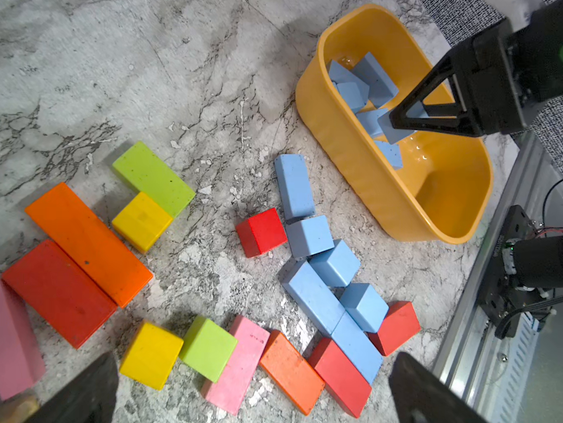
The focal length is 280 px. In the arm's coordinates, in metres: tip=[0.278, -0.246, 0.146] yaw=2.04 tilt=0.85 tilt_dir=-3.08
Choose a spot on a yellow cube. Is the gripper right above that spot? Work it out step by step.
Yellow cube: pixel (151, 355)
Spot straight below the gripper: (178, 327)
Offset right in the picture ≈ -0.022 m
Offset up in the picture ≈ -0.012 m
Picture right, in the arm's axes = (cos(yaw), sin(yaw)) = (cos(2.04), sin(2.04)) = (-0.452, 0.892)
Picture up, in the arm's axes = (-sin(yaw), cos(yaw)) = (-0.892, -0.452)
Move = offset right × picture right + offset up × picture up = -0.022 × (-0.452, 0.892) + (-0.012) × (-0.892, -0.452) = (0.021, -0.014) m
Target = tip + move = (0.278, -0.246) + (0.021, -0.014) = (0.299, -0.260) m
Length of the move = √(0.021² + (-0.014)²) = 0.025 m
Lined up (within 0.02 m)? 0.025 ≥ 0.02, so no
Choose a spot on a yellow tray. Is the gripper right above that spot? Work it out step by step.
Yellow tray: pixel (445, 190)
Spot straight below the gripper: (178, 327)
Offset right in the picture ≈ 0.313 m
Offset up in the picture ≈ 0.140 m
Picture right, in the arm's axes = (cos(yaw), sin(yaw)) = (cos(2.04), sin(2.04)) = (-0.452, 0.892)
Picture up, in the arm's axes = (-sin(yaw), cos(yaw)) = (-0.892, -0.452)
Move = offset right × picture right + offset up × picture up = 0.313 × (-0.452, 0.892) + 0.140 × (-0.892, -0.452) = (-0.266, 0.216) m
Target = tip + move = (0.278, -0.246) + (-0.266, 0.216) = (0.012, -0.030) m
Length of the move = √((-0.266)² + 0.216²) = 0.343 m
Lined up (within 0.02 m)? 0.343 ≥ 0.02, so no
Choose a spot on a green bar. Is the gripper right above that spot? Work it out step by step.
Green bar: pixel (146, 171)
Spot straight below the gripper: (178, 327)
Offset right in the picture ≈ -0.036 m
Offset up in the picture ≈ 0.106 m
Picture right, in the arm's axes = (cos(yaw), sin(yaw)) = (cos(2.04), sin(2.04)) = (-0.452, 0.892)
Picture up, in the arm's axes = (-sin(yaw), cos(yaw)) = (-0.892, -0.452)
Move = offset right × picture right + offset up × picture up = -0.036 × (-0.452, 0.892) + 0.106 × (-0.892, -0.452) = (-0.078, -0.080) m
Target = tip + move = (0.278, -0.246) + (-0.078, -0.080) = (0.200, -0.326) m
Length of the move = √((-0.078)² + (-0.080)²) = 0.112 m
Lined up (within 0.02 m)? 0.112 ≥ 0.02, so no
